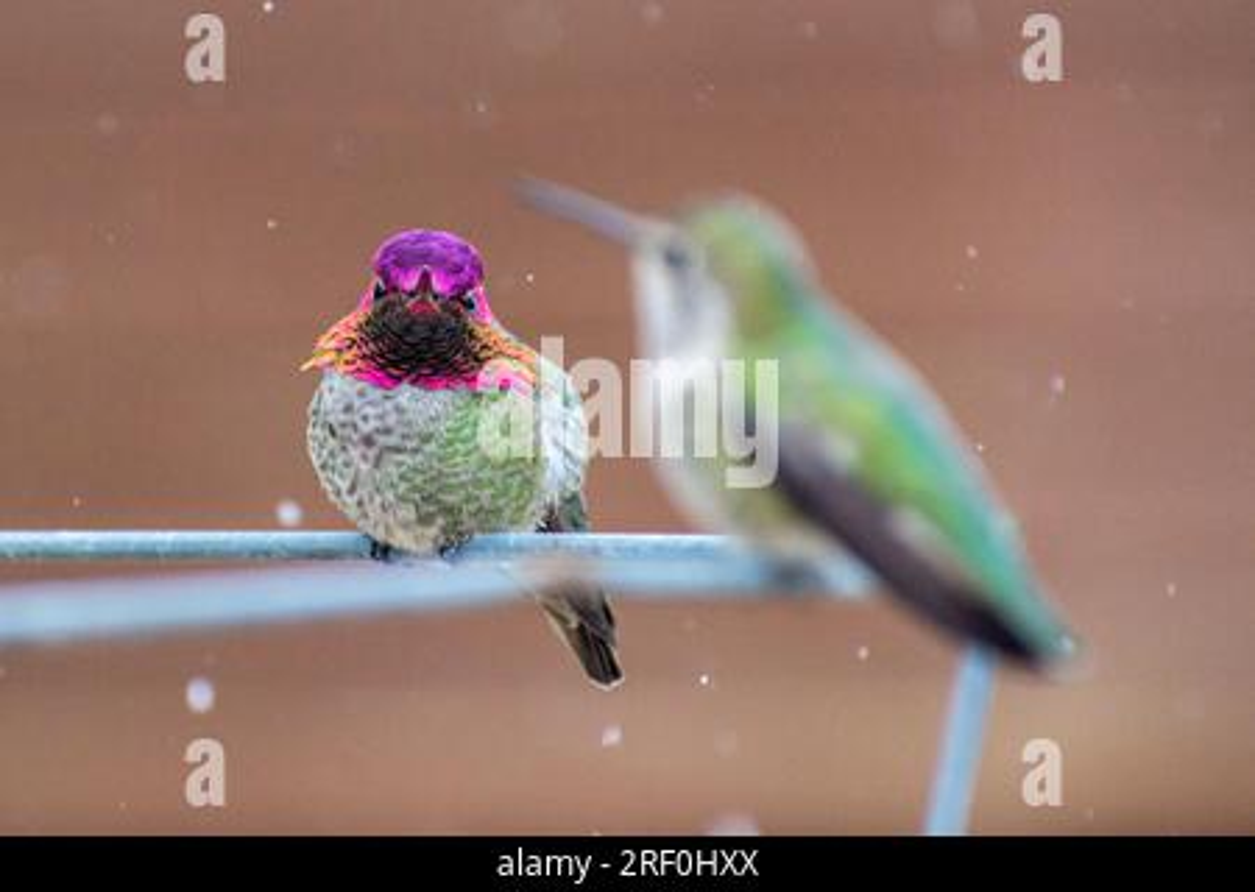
From the viewpoint of this photo, the blurred green hummingbird at (824, 422) is 0.393 m away.
Physically, the blurred green hummingbird at (824, 422) is about 0.093 m in length.
